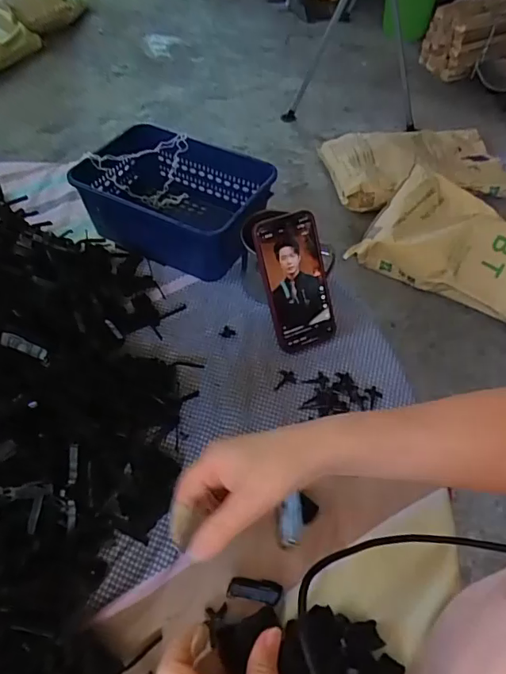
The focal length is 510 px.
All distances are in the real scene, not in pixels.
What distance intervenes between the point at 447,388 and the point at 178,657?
1.52 meters

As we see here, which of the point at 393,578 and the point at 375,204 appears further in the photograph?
the point at 375,204

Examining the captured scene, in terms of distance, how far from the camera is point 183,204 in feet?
2.70

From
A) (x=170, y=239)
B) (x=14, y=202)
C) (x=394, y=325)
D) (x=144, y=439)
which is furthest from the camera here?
(x=394, y=325)

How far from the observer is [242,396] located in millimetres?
597

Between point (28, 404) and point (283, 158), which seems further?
point (283, 158)

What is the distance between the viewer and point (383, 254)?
6.027ft

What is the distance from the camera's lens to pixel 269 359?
62.7 cm

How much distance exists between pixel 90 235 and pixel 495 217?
154.8 centimetres

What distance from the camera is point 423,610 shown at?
1.504ft

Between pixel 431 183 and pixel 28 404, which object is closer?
pixel 28 404

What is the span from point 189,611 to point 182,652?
0.545 ft

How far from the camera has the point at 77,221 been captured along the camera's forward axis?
2.594ft

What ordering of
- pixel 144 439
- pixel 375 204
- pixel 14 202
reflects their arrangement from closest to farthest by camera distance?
pixel 144 439
pixel 14 202
pixel 375 204

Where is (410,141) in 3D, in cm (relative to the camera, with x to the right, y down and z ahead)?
(71.3, -88.6, 231.0)

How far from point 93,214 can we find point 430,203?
146.0 cm

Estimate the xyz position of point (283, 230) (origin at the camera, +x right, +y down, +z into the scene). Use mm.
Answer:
(35, -124, 592)

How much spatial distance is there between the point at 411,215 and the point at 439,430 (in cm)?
164.4

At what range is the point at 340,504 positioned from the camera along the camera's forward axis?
49.9 centimetres

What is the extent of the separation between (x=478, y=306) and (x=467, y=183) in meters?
0.71

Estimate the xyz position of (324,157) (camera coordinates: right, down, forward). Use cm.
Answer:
(34.3, -85.9, 244.0)

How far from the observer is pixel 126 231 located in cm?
74.2

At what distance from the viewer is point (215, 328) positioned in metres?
0.66
